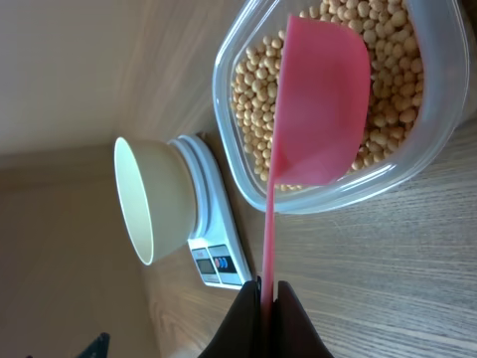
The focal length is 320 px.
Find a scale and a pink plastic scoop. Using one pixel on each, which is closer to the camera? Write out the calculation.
Scale: pixel (213, 242), depth ≈ 42.5 cm
Pink plastic scoop: pixel (325, 74), depth ≈ 11.3 cm
Comparison: 11.3 < 42.5
Closer: pink plastic scoop
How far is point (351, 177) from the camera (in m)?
0.148
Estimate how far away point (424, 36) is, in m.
0.101
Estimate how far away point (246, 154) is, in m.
0.224
